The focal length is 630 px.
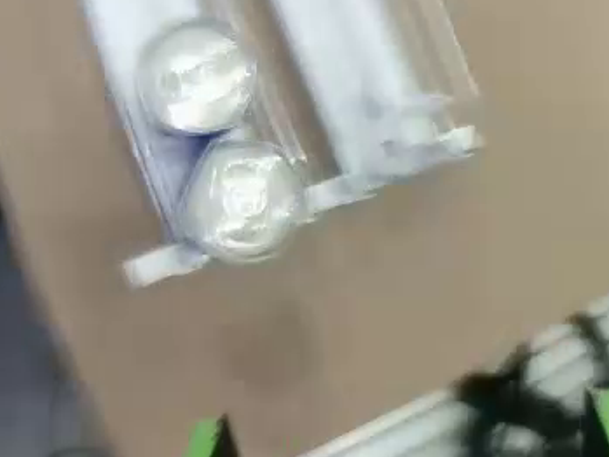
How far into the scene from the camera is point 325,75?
40.5 cm

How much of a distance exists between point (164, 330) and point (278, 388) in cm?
8.3

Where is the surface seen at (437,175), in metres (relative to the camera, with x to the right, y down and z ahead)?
(0.091, -0.037, 0.428)

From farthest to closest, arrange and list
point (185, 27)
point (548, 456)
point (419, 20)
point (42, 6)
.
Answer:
point (548, 456), point (419, 20), point (42, 6), point (185, 27)

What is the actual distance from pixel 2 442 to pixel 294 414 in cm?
108.2

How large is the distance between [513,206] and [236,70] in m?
0.259

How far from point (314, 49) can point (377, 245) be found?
13.7cm

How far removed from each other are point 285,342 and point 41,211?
17.8cm

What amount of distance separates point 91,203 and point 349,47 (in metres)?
0.195

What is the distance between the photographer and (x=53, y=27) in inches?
14.80

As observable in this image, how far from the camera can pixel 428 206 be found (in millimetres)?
426

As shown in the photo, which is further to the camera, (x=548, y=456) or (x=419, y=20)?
(x=548, y=456)

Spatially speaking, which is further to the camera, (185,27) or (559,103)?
(559,103)

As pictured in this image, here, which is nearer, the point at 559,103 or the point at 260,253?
the point at 260,253

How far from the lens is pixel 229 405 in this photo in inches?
15.76

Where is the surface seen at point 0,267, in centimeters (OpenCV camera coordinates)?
(-63.3, 7.6, 120.9)

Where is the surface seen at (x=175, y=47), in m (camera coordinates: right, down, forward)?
(-0.056, -0.076, 0.256)

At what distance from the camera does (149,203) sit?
0.390 metres

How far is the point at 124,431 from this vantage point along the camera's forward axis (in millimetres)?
388

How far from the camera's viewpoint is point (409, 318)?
0.423m

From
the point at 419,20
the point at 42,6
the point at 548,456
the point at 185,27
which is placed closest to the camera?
the point at 185,27

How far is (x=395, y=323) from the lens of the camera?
0.421 m

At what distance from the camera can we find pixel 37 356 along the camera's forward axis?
1.224 metres
